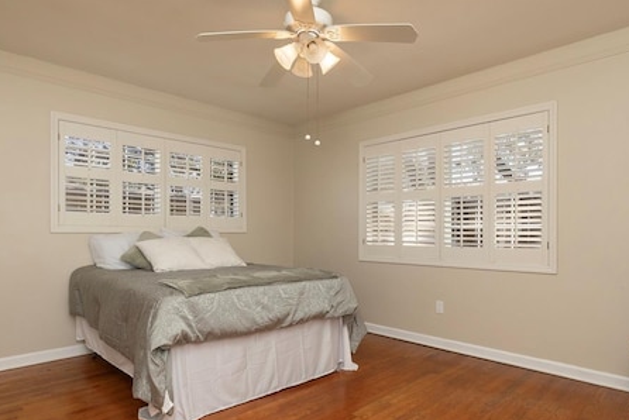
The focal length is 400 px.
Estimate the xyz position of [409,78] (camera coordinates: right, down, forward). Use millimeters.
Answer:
(872, -1195, 3712)

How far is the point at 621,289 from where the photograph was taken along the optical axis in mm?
2778

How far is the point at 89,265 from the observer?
3.62m

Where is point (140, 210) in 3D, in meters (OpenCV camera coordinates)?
(-1.73, 0.02, 4.02)

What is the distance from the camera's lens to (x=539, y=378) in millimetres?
2965

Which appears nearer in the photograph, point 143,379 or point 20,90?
point 143,379

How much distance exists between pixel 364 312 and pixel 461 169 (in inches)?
73.9

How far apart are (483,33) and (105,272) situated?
3.38 metres

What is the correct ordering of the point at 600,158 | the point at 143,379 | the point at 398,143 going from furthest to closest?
the point at 398,143 > the point at 600,158 > the point at 143,379

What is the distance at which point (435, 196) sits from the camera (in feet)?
12.8

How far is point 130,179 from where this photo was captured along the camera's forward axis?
3964 millimetres

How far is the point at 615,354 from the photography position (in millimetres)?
2773

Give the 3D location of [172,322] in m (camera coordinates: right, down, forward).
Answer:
(-0.79, 0.63, 2.23)

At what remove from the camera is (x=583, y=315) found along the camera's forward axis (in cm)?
294

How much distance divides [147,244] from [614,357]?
3702 mm

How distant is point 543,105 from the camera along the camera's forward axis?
3211 mm

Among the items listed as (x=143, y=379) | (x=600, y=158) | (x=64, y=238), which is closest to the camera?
(x=143, y=379)

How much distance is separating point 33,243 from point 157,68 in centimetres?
181

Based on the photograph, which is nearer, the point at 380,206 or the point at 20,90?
the point at 20,90

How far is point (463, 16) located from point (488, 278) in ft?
6.90

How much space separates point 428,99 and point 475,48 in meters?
0.85

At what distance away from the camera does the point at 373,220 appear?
4426 mm

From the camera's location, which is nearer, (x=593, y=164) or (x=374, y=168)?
(x=593, y=164)
